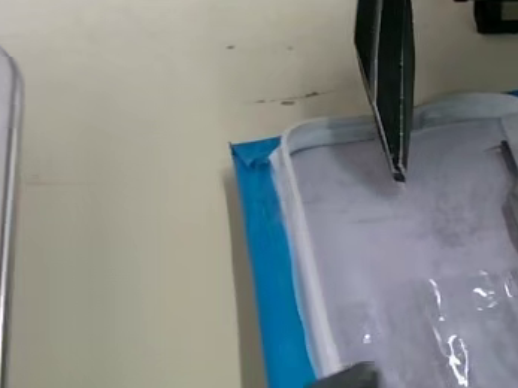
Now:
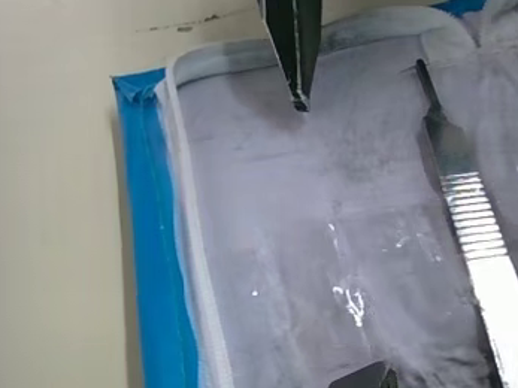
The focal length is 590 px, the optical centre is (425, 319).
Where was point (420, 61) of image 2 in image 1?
[504, 142]
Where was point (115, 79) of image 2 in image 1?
[234, 146]
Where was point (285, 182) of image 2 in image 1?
[388, 245]
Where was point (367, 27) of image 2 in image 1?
[455, 110]
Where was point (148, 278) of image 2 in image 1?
[268, 324]
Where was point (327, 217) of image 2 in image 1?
[427, 277]
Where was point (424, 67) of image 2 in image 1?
[508, 148]
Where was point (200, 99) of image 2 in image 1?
[308, 166]
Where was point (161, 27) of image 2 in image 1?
[267, 100]
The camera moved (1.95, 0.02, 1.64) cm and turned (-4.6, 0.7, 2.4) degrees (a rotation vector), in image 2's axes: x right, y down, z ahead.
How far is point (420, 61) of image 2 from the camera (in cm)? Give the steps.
Same point in image 1: (504, 142)
Lens distortion: small
With the camera's turn undone = (504, 142) rotated by (4.6, -0.7, -2.4) degrees = (490, 86)
Shift in x = 490 - 420 = 70 px
Pixels from centre = 490 - 425 = 65 px
Depth = (focal length × move right - pixels from centre × move ahead) / shift = (590 × 1.95 - 65 × 1.64) / 70 = (1150.5 - 106.6) / 70 = 1043.9 / 70 = 14.9 cm
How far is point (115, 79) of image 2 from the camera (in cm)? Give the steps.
Same point in image 1: (234, 146)
Lens distortion: too large to triangulate
Depth ≈ 15.1 cm
